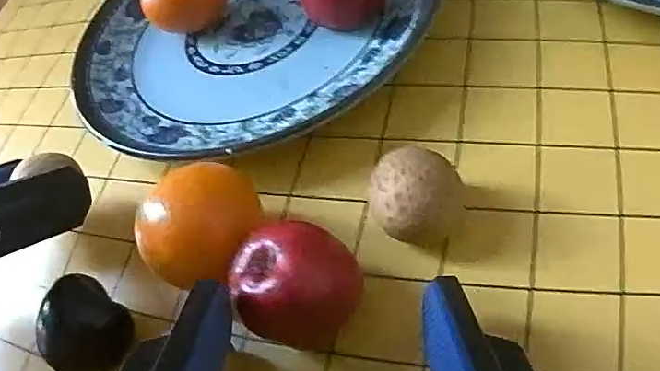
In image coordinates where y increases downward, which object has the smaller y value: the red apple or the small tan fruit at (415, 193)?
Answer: the small tan fruit
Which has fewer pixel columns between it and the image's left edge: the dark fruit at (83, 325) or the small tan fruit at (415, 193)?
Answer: the dark fruit
